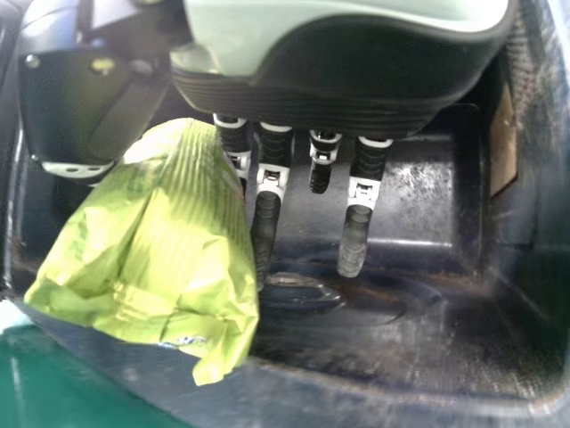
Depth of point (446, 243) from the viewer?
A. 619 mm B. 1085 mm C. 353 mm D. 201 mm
C. 353 mm
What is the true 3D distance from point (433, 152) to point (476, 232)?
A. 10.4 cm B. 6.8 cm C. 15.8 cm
A. 10.4 cm
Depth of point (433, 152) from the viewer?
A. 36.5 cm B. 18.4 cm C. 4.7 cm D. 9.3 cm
A. 36.5 cm
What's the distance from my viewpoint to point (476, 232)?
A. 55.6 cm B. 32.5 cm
B. 32.5 cm
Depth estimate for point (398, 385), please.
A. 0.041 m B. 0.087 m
B. 0.087 m
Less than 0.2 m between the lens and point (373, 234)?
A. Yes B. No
B. No
